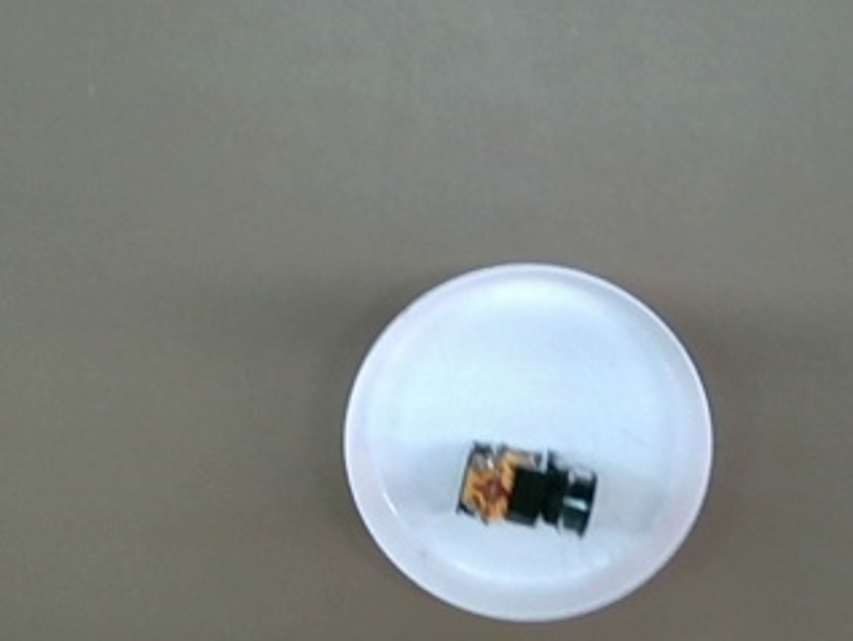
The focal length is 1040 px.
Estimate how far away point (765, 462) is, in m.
0.535
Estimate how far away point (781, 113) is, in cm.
50.3
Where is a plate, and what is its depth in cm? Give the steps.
Location: (521, 358)
Endpoints: (344, 442), (712, 442)
Size in the image = 712 - 344 = 368 px
Actual size ~ 18.4 cm
Depth = focal length * actual size / size in the image = 1040 * 18.4 / 368 = 52.0 cm
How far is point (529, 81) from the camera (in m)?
0.505
